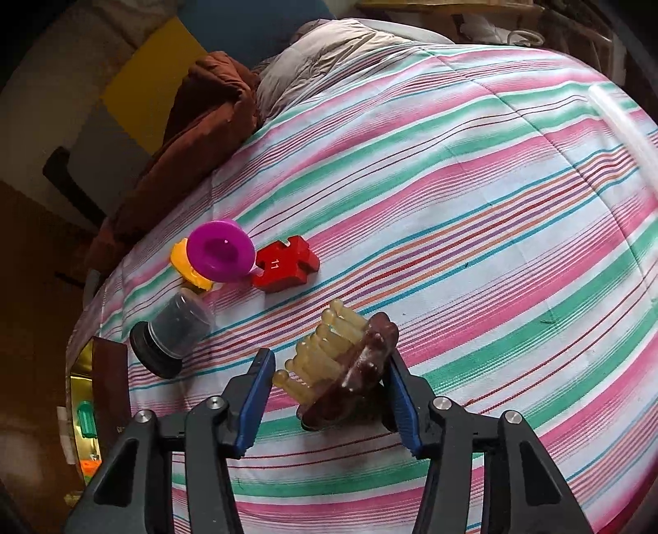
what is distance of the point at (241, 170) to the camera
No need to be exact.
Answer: approximately 10 inches
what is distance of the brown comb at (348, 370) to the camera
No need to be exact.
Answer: approximately 4 inches
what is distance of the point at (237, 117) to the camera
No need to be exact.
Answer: approximately 9 inches
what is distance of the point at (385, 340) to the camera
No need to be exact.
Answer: approximately 4 inches
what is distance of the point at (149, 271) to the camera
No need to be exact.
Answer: approximately 11 inches
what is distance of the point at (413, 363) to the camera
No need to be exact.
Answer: approximately 5 inches
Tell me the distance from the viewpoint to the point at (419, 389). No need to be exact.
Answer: approximately 3 inches
